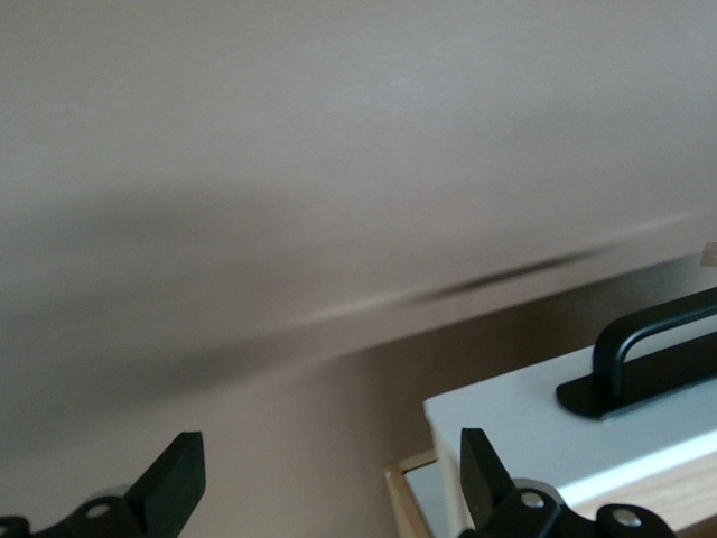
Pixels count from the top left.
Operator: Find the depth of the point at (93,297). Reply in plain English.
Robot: Close to 10.9 inches.
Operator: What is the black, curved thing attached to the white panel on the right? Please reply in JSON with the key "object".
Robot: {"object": "handle"}
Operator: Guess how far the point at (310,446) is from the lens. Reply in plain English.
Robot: 13.7 inches from the camera.
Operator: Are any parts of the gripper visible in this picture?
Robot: Yes, two dark fingers at the bottom.
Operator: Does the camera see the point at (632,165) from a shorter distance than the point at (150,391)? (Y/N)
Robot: N
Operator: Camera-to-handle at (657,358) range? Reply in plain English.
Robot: Roughly 9.4 inches.
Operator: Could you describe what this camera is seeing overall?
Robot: The view is mostly a plain, greyish-beige surface with soft shadows across it. At the lower right is part of a white-faced piece with wood-toned edges and a black fitting attached. Two dark gripper fingers poke in from the bottom edge.
